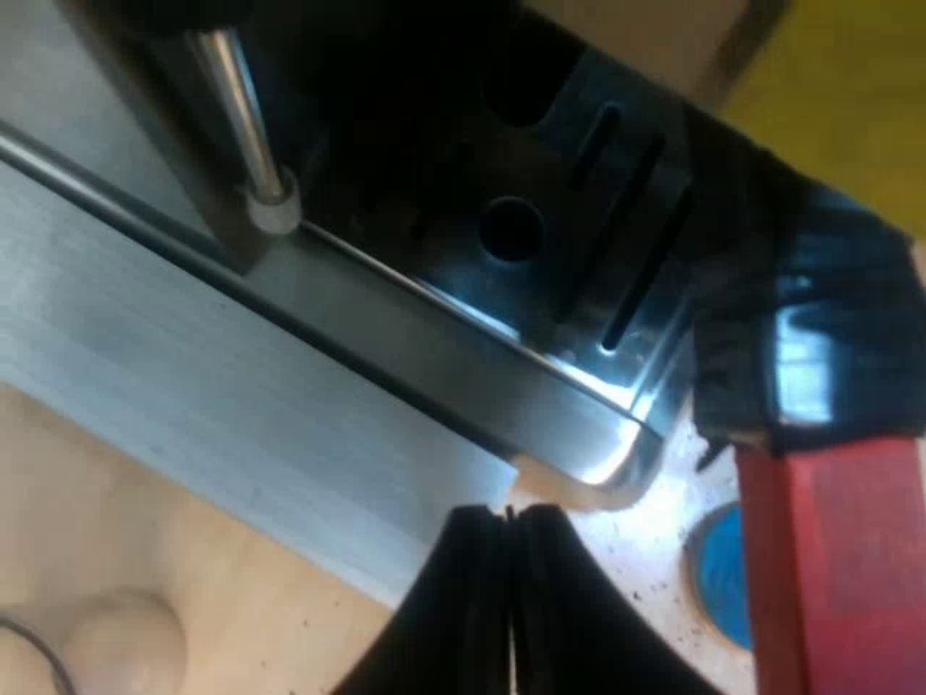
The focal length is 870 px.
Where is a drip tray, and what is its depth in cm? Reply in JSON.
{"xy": [579, 262], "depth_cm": 25.0}
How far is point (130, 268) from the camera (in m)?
0.243
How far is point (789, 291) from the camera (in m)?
0.126
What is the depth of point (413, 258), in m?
0.246
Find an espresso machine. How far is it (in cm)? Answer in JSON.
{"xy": [290, 391], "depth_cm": 24.2}
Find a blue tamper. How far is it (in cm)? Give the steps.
Position in the image: (719, 572)
Opposite edges: (711, 512), (720, 632)
Apparent span = √((720 - 711)² + (632 - 512)²) = 120 px
Actual span ≈ 3.8 cm
Depth = focal length × actual span / apparent span = 870 × 3.8 / 120 = 27.6 cm
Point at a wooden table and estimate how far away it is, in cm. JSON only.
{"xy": [102, 549], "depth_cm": 27.9}
